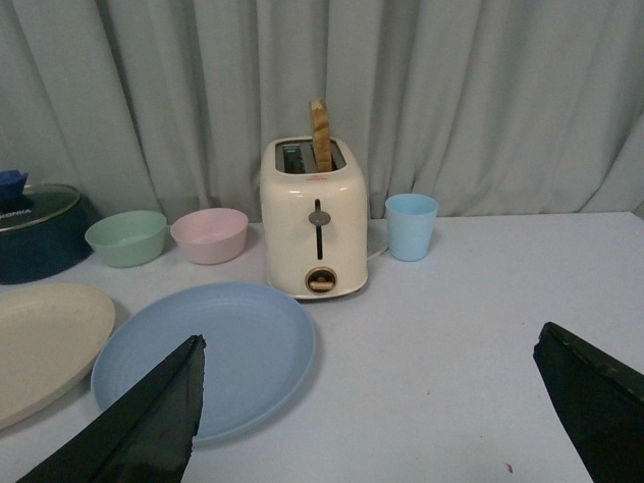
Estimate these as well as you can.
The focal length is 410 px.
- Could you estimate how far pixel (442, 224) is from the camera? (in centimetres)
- 71.0 centimetres
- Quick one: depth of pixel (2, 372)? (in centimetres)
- 43.1 centimetres
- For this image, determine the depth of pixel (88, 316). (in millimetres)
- 504 millimetres
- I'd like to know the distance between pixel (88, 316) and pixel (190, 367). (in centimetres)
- 49.6 centimetres
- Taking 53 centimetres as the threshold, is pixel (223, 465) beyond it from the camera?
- no
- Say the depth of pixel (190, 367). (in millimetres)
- 89 millimetres
